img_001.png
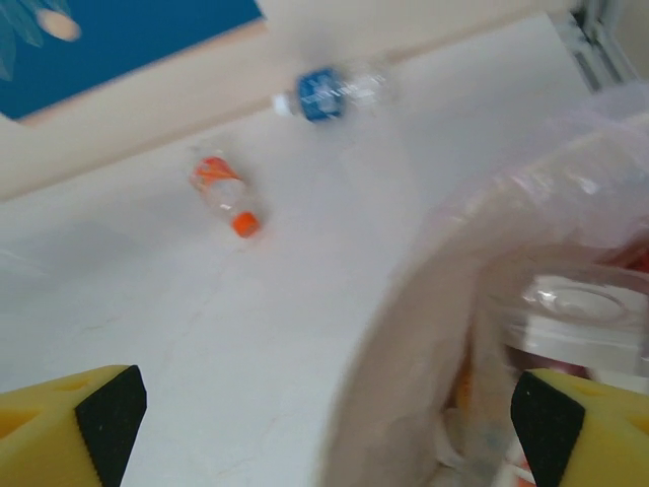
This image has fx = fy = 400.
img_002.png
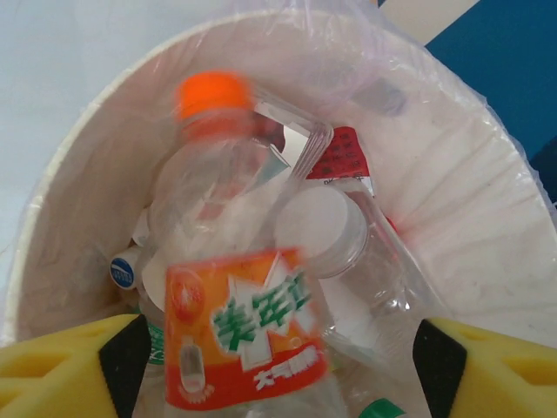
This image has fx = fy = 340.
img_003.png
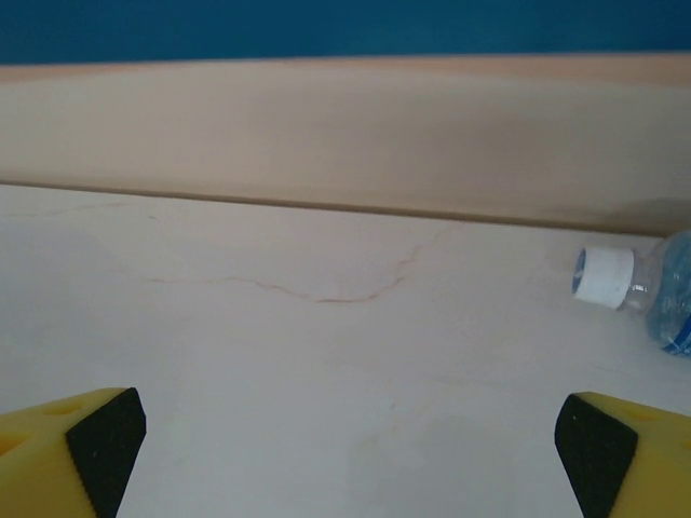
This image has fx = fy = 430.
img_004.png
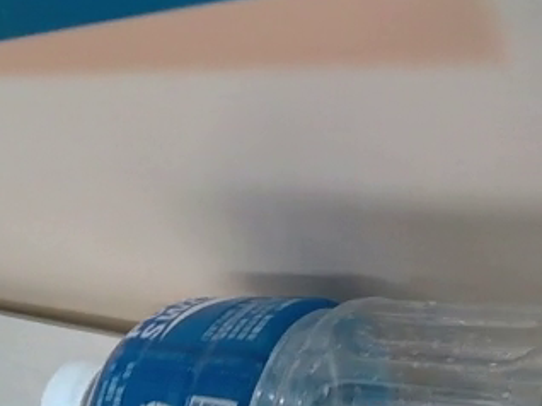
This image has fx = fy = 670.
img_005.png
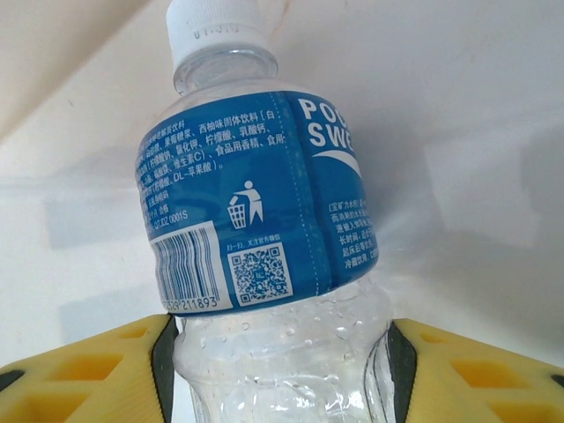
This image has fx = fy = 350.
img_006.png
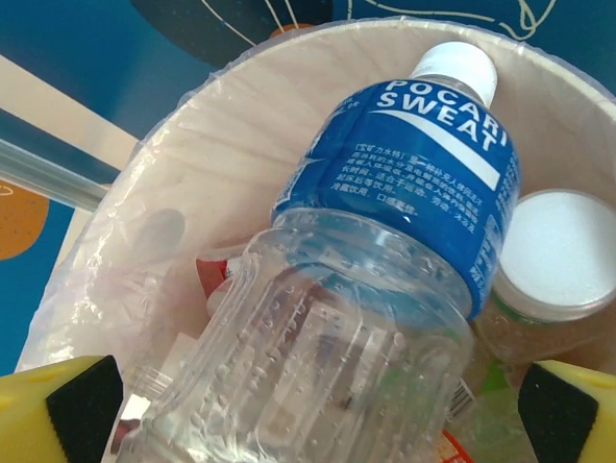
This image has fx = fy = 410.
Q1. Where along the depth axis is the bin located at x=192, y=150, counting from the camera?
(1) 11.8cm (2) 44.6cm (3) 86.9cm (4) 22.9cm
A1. (4)

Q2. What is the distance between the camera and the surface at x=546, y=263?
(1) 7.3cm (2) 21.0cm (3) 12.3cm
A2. (3)

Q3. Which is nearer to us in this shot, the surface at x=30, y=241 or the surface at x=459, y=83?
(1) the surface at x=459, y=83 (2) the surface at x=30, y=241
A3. (1)

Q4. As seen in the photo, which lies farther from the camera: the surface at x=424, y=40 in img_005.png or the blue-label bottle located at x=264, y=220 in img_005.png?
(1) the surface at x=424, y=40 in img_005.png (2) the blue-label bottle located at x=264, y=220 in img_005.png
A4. (1)

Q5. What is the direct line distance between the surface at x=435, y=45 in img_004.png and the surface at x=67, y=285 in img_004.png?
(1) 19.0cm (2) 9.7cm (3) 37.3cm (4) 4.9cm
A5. (1)

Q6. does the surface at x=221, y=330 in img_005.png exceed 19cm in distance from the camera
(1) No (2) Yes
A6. (1)

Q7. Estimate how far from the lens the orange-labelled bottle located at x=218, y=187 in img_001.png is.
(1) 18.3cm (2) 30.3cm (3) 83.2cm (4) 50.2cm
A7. (4)

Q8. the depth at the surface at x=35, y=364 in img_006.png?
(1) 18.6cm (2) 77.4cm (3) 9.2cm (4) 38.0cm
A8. (1)

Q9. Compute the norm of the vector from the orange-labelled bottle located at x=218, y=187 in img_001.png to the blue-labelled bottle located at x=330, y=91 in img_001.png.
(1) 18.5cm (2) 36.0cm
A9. (1)

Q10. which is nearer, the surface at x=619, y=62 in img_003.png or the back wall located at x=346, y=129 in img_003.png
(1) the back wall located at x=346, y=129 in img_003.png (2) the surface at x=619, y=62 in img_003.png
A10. (2)

